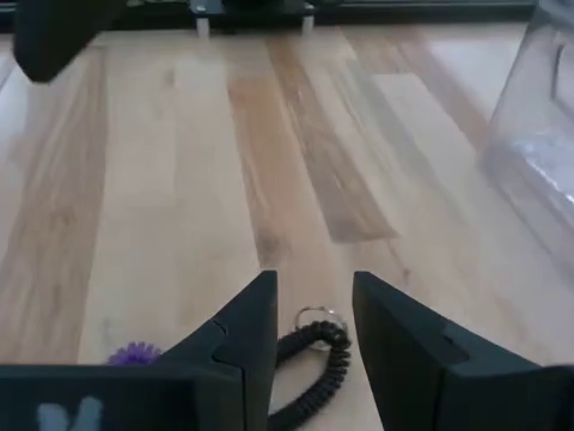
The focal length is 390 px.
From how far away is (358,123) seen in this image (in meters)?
0.30

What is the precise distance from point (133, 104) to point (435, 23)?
0.35m

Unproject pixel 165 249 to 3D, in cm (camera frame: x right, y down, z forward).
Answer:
(-6.7, 1.9, 21.1)

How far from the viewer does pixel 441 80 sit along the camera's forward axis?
0.36 meters

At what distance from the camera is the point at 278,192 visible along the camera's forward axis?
0.810 feet

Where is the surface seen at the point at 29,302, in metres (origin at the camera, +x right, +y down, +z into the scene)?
(-0.125, 0.042, 0.185)

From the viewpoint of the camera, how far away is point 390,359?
0.258 feet

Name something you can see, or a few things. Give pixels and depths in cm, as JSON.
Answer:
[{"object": "black keychain", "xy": [307, 354], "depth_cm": 17.8}]

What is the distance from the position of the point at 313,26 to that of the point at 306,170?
0.23 metres

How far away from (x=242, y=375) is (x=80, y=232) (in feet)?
0.63

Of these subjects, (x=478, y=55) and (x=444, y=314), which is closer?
(x=444, y=314)

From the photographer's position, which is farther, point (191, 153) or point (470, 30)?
point (470, 30)

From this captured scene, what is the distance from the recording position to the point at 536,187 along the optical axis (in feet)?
0.81

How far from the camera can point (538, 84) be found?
0.22 meters

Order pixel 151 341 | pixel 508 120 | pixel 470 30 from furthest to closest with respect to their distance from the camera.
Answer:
pixel 470 30 → pixel 508 120 → pixel 151 341

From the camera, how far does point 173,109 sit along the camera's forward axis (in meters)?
0.30

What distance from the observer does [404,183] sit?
261 millimetres

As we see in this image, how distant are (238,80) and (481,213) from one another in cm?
21.8
